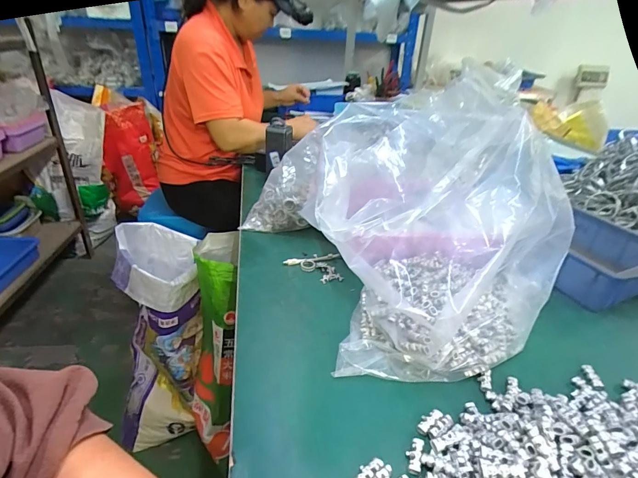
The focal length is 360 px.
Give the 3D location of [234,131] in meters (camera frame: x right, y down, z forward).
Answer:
(-0.213, -0.272, 0.918)

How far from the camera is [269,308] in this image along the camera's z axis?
0.486 metres

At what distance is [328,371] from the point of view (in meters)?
0.401

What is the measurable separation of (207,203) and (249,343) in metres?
0.756

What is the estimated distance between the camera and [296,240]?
640 millimetres

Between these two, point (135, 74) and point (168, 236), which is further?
point (135, 74)

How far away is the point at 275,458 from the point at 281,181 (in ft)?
1.511

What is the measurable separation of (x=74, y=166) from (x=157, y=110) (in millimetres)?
868

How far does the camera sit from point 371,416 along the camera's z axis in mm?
364

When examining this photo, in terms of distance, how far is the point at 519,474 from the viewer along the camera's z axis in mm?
279

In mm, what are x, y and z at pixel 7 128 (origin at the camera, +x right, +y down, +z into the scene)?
(-972, -345, 1131)

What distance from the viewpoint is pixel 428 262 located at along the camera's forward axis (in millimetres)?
524

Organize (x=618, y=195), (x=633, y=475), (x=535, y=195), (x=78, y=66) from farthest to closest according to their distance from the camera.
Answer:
(x=78, y=66) → (x=618, y=195) → (x=535, y=195) → (x=633, y=475)

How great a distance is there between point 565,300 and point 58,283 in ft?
5.673

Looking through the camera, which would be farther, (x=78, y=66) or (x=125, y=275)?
(x=78, y=66)

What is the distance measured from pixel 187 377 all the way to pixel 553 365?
0.751 m

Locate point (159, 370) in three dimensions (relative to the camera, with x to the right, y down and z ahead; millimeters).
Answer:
(-416, 344, 948)

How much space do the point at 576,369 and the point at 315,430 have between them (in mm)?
321

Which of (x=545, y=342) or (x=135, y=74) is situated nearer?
(x=545, y=342)

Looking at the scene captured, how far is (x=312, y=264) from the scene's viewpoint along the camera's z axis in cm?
57.5

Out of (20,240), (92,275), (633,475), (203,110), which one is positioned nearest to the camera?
(633,475)

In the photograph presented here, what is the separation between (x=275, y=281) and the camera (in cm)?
53.8

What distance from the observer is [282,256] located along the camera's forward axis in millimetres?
585
